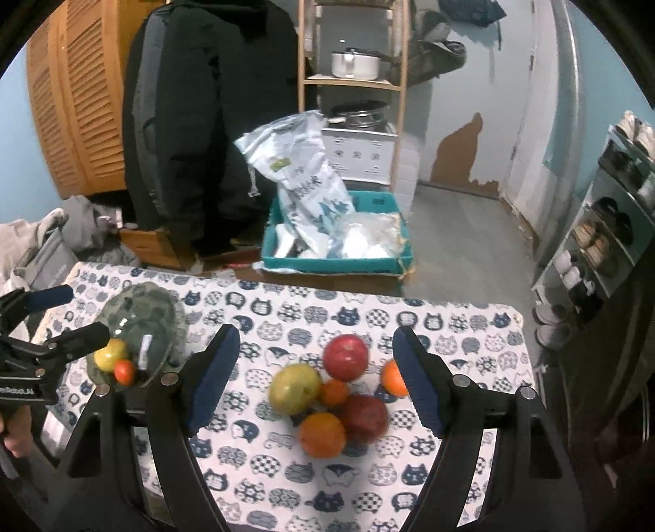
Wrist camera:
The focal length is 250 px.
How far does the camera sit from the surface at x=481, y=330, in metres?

Maybe 0.386 m.

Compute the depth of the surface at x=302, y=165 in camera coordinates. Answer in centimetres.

58.9 cm from the camera.

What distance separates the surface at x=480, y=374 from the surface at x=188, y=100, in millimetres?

About 812 mm apart.

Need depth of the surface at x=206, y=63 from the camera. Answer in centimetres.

40.8 cm or so.

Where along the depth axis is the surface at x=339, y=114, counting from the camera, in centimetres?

Roughly 71.9 cm from the viewpoint.

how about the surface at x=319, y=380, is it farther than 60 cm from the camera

Nope

